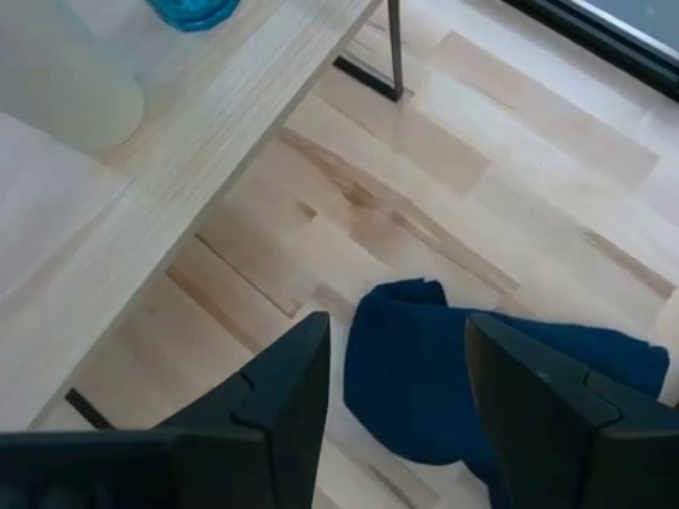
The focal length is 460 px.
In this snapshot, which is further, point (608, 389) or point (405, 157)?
point (405, 157)

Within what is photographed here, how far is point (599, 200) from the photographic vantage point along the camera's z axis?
1.245 ft

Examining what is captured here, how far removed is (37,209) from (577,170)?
0.407 m

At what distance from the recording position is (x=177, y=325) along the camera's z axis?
1.375 feet

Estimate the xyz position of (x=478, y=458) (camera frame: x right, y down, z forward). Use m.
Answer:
(0.101, 0.148, 0.328)

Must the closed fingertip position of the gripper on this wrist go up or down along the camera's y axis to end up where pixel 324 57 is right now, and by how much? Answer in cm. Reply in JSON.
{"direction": "up", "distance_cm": 14.1}

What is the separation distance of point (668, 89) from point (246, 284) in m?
0.407

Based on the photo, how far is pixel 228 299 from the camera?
1.365 ft

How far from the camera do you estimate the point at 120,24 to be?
12.52 inches

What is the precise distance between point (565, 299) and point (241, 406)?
1.188ft

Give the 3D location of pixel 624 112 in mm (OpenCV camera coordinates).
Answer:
(251, -125, 391)

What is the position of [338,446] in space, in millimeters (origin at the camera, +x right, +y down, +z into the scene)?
(0, 155, 375)

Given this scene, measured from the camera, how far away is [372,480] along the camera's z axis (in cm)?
36.6

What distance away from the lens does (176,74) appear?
302 millimetres

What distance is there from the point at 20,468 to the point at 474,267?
0.375m

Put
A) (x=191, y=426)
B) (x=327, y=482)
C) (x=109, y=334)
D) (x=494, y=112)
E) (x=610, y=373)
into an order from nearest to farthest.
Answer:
(x=191, y=426) → (x=109, y=334) → (x=610, y=373) → (x=327, y=482) → (x=494, y=112)

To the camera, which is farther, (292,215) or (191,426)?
(292,215)

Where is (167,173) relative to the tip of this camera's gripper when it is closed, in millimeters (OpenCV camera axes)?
(-121, -68, 179)

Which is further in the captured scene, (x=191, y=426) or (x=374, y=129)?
(x=374, y=129)

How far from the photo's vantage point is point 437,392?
34.2 cm

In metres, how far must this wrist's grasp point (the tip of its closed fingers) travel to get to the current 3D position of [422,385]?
0.253

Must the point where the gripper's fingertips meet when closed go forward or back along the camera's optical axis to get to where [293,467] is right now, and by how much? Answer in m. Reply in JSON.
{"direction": "back", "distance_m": 0.038}

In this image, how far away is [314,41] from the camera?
0.290 metres

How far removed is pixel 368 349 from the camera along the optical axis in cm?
36.3

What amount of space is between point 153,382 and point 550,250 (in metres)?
0.360

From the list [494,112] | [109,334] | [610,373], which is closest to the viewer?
[109,334]

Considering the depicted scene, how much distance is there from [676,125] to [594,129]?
69mm
